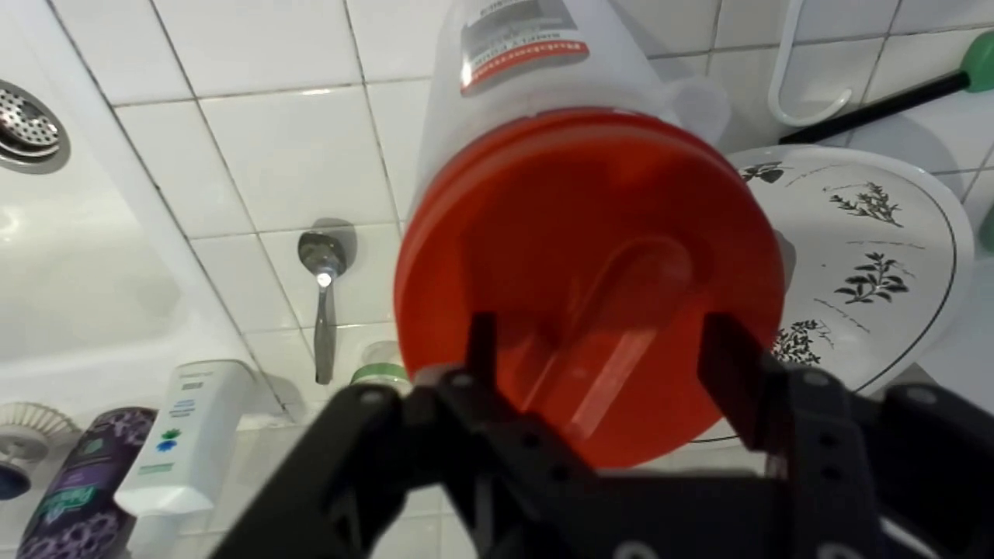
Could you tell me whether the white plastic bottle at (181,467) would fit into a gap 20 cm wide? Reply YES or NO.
YES
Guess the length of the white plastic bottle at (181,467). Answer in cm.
14.3 cm
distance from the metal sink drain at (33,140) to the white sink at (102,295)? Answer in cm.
18.0 cm
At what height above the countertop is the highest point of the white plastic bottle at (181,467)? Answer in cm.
14.1 cm
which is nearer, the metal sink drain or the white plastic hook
the white plastic hook
